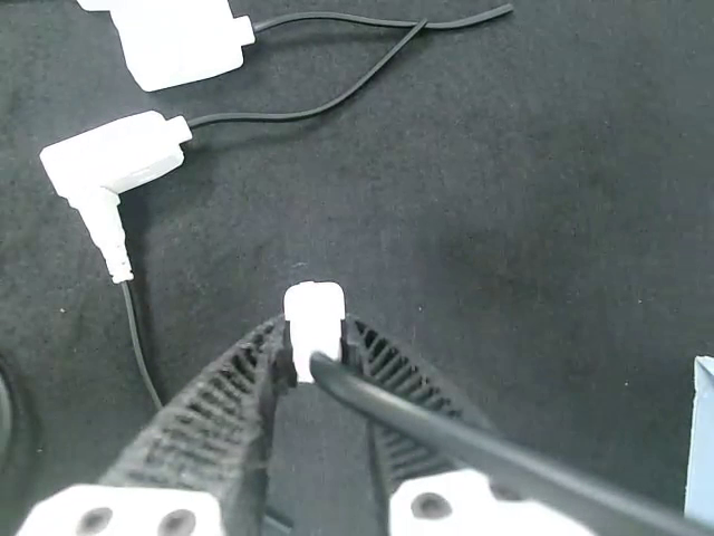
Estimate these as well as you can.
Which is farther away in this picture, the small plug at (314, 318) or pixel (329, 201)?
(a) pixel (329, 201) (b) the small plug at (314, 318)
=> a
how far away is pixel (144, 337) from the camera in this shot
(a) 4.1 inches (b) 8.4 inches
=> b
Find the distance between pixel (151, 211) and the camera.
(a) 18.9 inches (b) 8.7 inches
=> b
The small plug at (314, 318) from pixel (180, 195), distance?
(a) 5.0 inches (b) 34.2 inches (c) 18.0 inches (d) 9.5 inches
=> a
